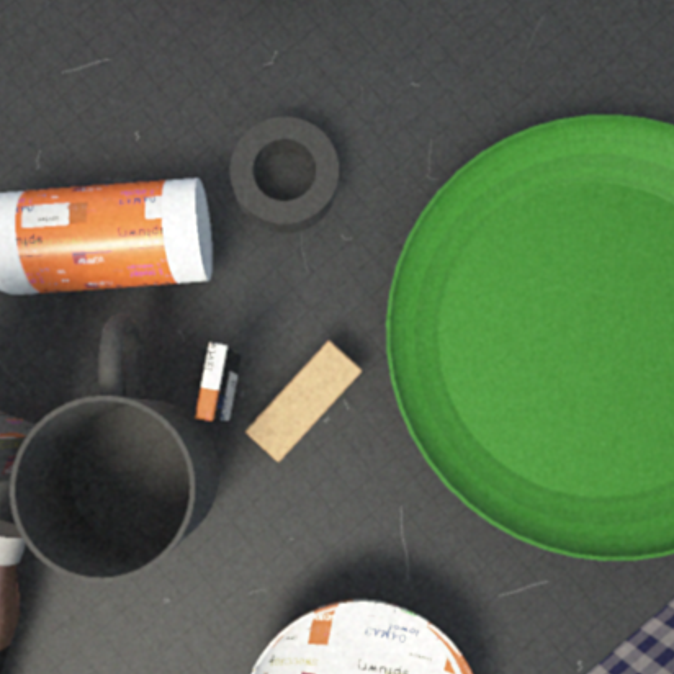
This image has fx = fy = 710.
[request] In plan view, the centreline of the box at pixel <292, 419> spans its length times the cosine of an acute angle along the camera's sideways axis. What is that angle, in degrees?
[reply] 48 deg
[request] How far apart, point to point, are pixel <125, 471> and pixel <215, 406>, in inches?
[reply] 3.2 inches
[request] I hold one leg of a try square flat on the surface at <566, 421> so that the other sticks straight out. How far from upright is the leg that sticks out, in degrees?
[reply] 0 deg
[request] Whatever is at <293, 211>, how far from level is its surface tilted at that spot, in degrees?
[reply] 1 deg
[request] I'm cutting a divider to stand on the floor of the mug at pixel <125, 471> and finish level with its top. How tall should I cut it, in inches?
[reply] 2.6 inches
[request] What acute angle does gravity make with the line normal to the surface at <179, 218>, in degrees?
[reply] 1 deg
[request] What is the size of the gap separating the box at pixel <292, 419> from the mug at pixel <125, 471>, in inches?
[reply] 0.8 inches
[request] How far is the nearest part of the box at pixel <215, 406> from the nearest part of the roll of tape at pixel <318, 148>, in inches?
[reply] 2.7 inches
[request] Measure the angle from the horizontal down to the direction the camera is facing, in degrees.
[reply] 83 deg
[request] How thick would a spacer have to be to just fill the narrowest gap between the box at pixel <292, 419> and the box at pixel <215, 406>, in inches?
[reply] 0.5 inches
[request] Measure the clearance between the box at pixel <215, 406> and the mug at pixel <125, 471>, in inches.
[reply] 0.3 inches
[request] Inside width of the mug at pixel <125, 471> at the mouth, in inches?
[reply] 2.9 inches
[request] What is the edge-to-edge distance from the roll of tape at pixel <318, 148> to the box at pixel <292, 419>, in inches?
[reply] 2.4 inches
